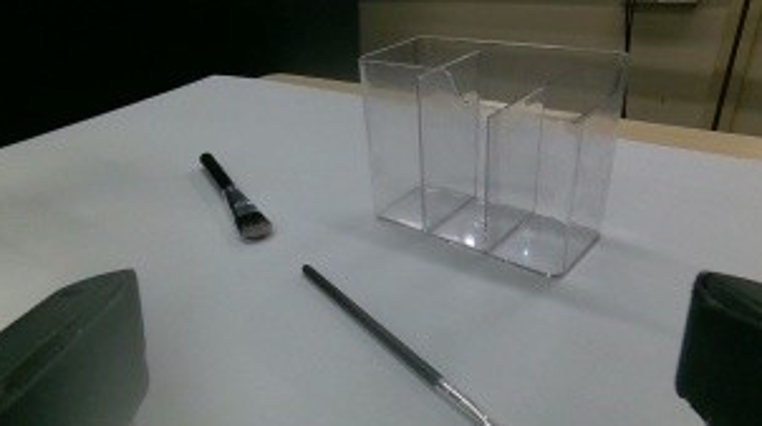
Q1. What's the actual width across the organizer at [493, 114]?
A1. About 13.1 cm

